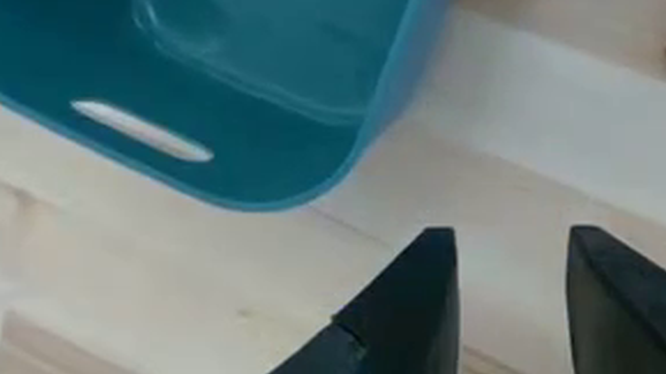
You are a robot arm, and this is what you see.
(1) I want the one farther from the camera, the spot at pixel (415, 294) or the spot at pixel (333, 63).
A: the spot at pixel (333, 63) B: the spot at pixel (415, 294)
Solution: A
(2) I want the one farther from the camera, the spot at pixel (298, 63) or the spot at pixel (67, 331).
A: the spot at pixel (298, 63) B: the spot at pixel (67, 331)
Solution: B
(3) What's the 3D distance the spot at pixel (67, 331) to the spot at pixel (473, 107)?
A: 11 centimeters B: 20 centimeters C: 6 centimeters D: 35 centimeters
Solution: B
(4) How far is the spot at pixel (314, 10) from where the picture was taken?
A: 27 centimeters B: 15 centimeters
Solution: A
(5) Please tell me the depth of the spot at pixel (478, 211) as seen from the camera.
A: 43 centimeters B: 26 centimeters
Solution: B
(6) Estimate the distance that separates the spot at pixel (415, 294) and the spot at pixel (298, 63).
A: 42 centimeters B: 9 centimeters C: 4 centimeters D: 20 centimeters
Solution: D
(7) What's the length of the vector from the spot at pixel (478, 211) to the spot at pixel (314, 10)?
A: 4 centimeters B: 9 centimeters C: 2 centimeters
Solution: B
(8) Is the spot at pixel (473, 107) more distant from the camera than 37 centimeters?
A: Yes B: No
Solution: B
